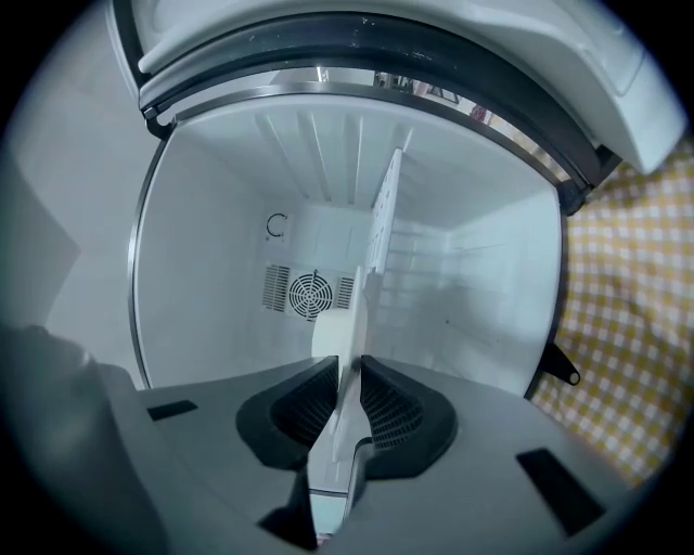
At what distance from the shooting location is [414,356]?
302mm

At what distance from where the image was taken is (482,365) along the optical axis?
0.531 feet

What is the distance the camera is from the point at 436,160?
0.125m

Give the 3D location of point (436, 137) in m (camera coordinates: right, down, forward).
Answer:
(0.072, -0.113, 0.099)

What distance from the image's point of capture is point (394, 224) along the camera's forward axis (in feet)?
0.958

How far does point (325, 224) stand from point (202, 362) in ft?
1.035

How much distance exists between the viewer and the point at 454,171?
0.131 meters

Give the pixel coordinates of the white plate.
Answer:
(345, 323)

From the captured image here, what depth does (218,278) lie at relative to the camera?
220 millimetres

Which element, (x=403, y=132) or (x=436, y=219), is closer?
(x=403, y=132)

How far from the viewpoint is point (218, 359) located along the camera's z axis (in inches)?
9.00

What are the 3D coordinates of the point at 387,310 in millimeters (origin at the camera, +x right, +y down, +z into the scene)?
(78, 62, 302)

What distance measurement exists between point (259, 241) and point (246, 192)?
0.312 feet

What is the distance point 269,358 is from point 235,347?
7.3 centimetres

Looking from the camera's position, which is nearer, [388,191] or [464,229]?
[388,191]

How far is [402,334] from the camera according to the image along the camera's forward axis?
0.993 ft

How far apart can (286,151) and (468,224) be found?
28.9 centimetres

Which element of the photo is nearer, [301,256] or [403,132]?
[403,132]
